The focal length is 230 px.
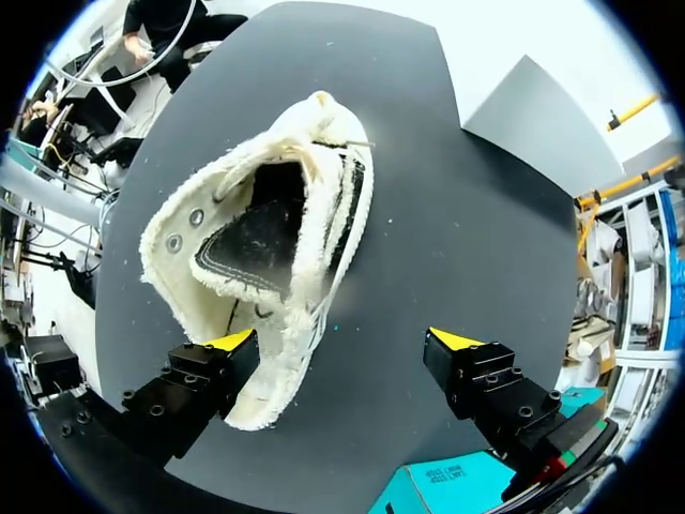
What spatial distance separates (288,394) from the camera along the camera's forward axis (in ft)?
0.379

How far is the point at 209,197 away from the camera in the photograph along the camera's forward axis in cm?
10.2

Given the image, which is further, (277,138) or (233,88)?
(233,88)

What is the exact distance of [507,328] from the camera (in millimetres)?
193

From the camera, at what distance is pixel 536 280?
207 millimetres

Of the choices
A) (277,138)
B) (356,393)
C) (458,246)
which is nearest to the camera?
(277,138)

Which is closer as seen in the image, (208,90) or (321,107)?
(321,107)

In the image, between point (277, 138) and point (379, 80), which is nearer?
point (277, 138)

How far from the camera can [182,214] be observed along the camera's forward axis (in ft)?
0.296

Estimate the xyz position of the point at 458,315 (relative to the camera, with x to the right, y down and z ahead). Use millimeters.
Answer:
(109, 58, 189)

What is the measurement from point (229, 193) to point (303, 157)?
0.048 m

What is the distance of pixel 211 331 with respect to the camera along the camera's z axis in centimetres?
12.3

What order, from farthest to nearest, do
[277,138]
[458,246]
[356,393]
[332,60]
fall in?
[332,60]
[458,246]
[356,393]
[277,138]

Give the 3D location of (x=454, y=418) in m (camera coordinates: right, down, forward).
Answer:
(0.118, 0.175, 0.173)

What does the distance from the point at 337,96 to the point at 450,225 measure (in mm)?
186

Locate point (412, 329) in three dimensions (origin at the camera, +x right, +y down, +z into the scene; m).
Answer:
(0.060, 0.065, 0.183)

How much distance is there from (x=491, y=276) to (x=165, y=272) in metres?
0.269

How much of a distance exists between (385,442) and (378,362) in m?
0.096

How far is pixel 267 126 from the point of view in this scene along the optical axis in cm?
19.7

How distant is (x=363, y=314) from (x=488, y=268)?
14.0 cm

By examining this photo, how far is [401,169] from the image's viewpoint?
0.204 metres

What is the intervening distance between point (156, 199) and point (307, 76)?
8.91 inches

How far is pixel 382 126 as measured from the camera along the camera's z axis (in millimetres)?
209
